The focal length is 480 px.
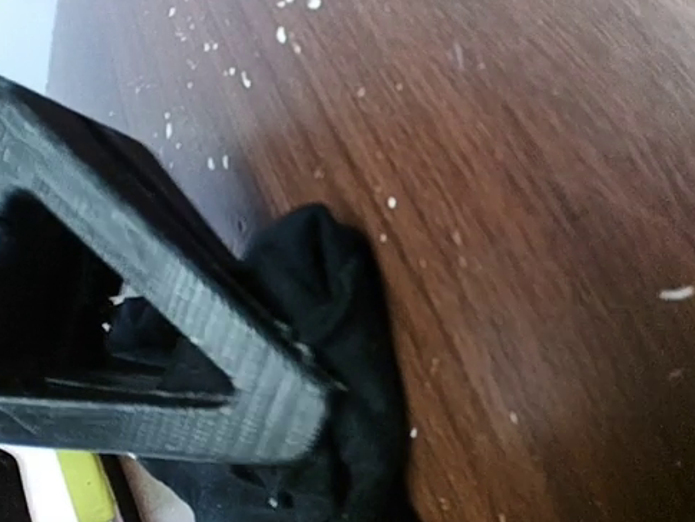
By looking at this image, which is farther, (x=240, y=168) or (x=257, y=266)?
(x=240, y=168)

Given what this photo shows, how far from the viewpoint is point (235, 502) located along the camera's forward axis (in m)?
0.133

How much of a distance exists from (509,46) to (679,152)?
0.027m

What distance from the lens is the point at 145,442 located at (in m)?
0.072

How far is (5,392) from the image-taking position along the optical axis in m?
0.067

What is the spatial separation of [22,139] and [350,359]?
0.067 metres

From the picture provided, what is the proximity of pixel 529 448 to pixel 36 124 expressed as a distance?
0.091 m

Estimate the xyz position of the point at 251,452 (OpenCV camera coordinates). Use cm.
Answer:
(-1.6, 3.1, 7.4)

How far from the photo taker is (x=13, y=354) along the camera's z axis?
7.8cm

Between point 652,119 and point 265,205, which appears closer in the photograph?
point 652,119

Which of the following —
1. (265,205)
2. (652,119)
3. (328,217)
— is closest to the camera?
(652,119)

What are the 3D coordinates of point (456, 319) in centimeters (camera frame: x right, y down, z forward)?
(1.7, 0.9, 7.3)

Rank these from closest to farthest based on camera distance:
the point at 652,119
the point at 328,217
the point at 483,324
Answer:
the point at 652,119, the point at 483,324, the point at 328,217

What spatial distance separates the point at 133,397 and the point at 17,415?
0.022m

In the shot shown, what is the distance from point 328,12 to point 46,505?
2.033ft

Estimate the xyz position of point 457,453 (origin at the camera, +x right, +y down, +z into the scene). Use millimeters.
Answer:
(19, 32, 76)

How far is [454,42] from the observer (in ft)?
0.218

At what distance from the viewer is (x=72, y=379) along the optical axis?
7.6cm

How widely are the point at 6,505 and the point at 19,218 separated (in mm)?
88

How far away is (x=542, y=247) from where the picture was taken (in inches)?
2.38

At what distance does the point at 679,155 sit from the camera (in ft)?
0.146

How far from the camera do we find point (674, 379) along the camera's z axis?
4.7 cm

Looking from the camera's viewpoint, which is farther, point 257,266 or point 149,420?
point 257,266
